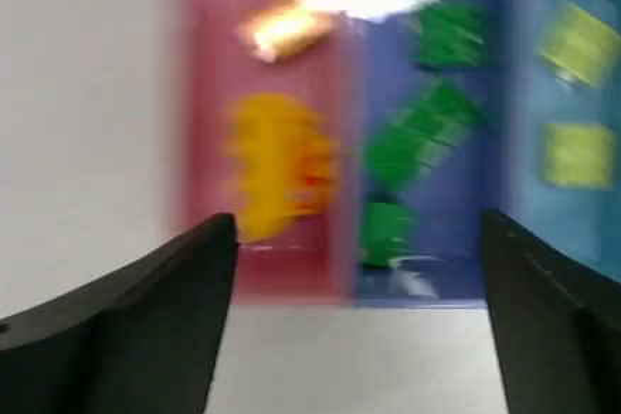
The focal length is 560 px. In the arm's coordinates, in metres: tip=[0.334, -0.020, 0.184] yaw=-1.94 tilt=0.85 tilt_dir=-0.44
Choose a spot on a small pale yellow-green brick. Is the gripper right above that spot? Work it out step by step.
Small pale yellow-green brick: pixel (577, 149)
Going straight down, the gripper lands at: (349, 185)
Offset right in the picture ~ 0.130 m
Offset up in the picture ~ 0.014 m
Picture right, in the arm's axes = (cos(yaw), sin(yaw)) = (cos(-1.94), sin(-1.94)) = (-0.361, -0.933)
Picture up, in the arm's axes = (-sin(yaw), cos(yaw)) = (0.933, -0.361)
Move = offset right * picture right + offset up * picture up = 0.130 * (-0.361, -0.933) + 0.014 * (0.933, -0.361) = (-0.034, -0.126) m
New position = tip + move = (0.334, -0.020) + (-0.034, -0.126) = (0.300, -0.146) m
Length of the move = sqrt((-0.034)**2 + (-0.126)**2) = 0.131 m
Lined up (within 0.02 m)? 0.131 >= 0.02, so no
